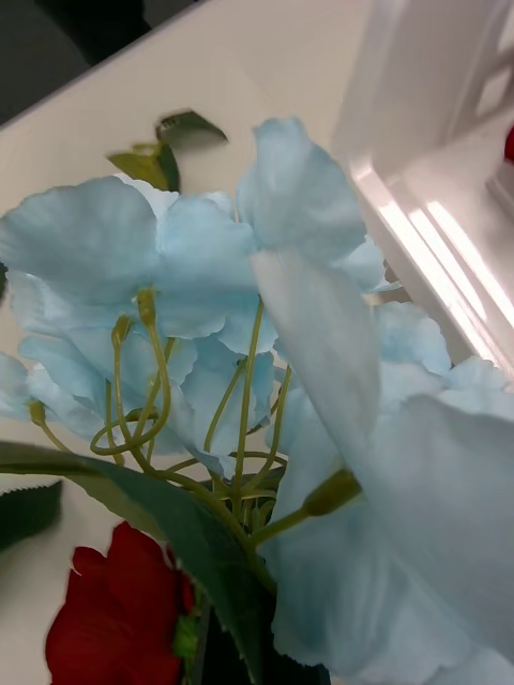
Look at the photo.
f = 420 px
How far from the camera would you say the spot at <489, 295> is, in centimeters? 22.2
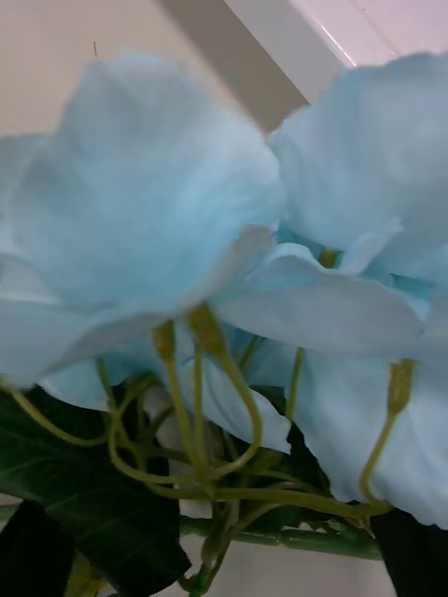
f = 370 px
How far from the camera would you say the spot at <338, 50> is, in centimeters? 9.2
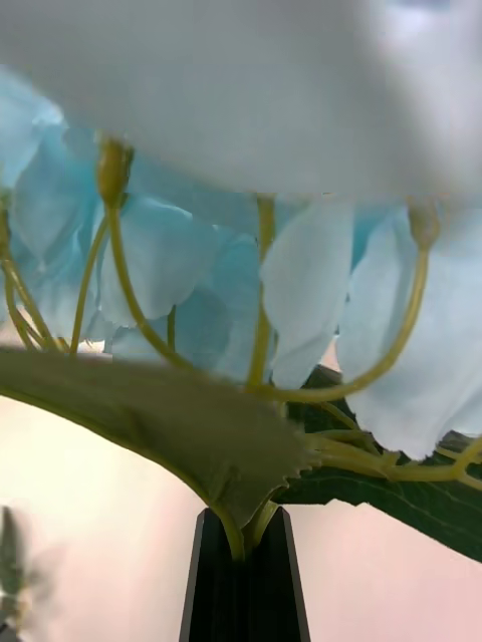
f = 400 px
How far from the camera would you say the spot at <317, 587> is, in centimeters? 30.8
